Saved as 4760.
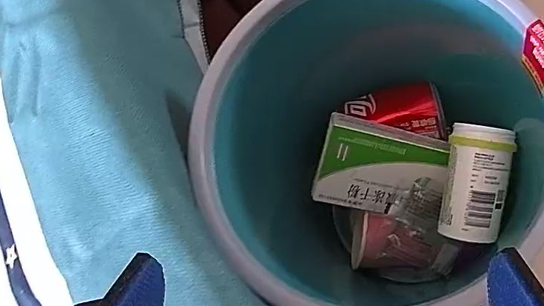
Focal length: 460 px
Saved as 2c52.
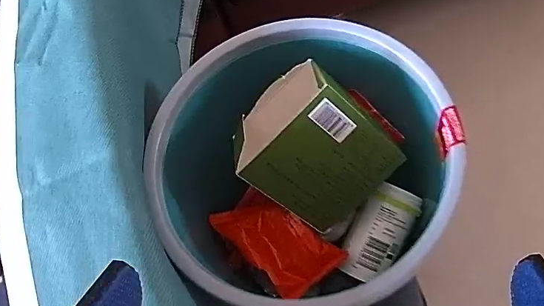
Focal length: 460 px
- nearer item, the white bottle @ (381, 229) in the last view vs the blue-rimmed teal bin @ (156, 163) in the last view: The blue-rimmed teal bin
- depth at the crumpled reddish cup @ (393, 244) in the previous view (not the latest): 378 mm
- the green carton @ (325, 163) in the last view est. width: 119 mm
